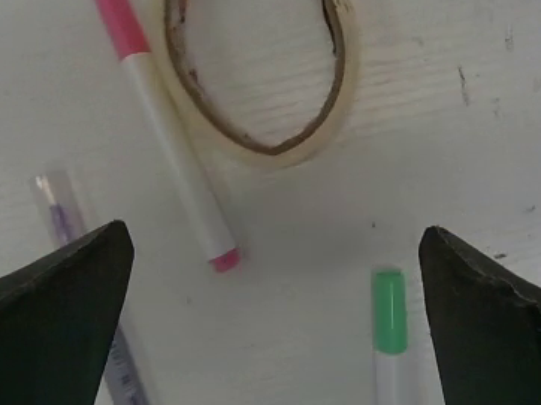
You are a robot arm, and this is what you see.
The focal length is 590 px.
What is the distance that the fingertips are from the green-capped marker located at (x=390, y=331)? Tell me briefly.
Answer: My estimate: 101 mm.
How far does the hand have to reach forward to get level with the pink-capped marker located at (x=127, y=36)? Tell me briefly.
Answer: 106 mm from the fingertips.
right of the claw: the pink-capped marker located at (x=127, y=36)? Write 1 for yes and 0 for no.
Answer: 0
